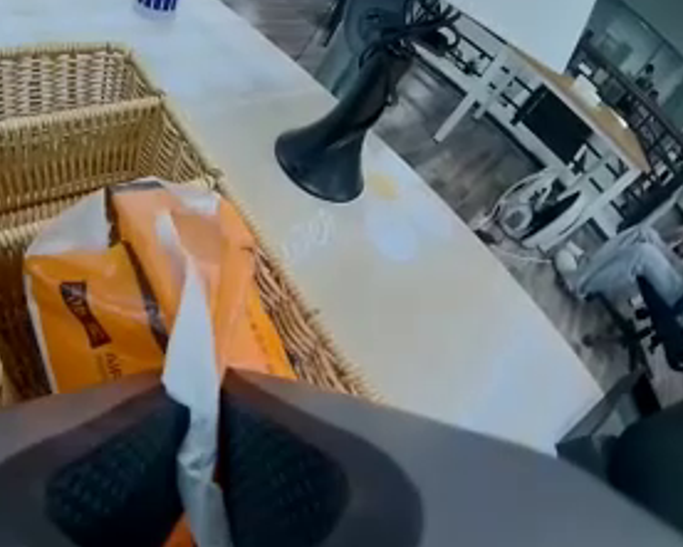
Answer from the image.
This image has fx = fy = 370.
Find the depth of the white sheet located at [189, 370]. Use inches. 3.6 in
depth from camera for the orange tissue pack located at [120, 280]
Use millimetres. 108 mm
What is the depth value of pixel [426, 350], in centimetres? 32.0 cm
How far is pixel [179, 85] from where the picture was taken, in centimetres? 32.1 cm
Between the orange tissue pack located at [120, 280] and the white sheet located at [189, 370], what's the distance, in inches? 1.7 in
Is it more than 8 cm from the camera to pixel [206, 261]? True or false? True
